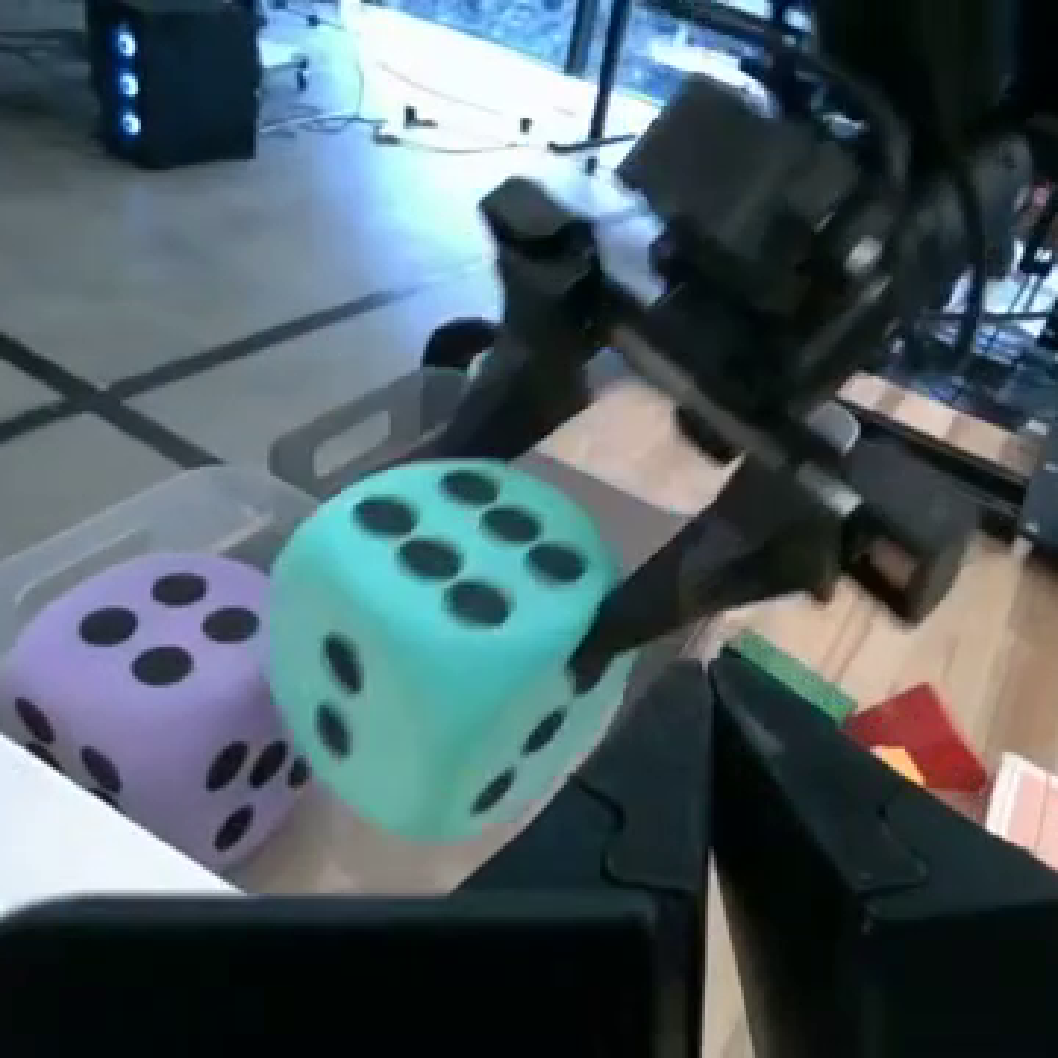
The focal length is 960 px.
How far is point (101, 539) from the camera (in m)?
0.350
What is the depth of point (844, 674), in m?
0.492
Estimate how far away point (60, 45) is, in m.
3.334
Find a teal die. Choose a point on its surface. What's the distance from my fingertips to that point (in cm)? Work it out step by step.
Where the fingertips would meet: at (717, 704), depth ≈ 11.0 cm
Teal die: at (454, 648), depth ≈ 22.8 cm
Ahead = object depth - fingertip depth = 22.8 - 11.0 = 11.8 cm
Right of the fingertips ≈ -5.2 cm
Down from the fingertips ≈ 0.7 cm
Distance = sqrt(ahead^2 + right^2 + down^2) = sqrt(11.8^2 + (-5.2)^2 + 0.7^2) = 12.9 cm
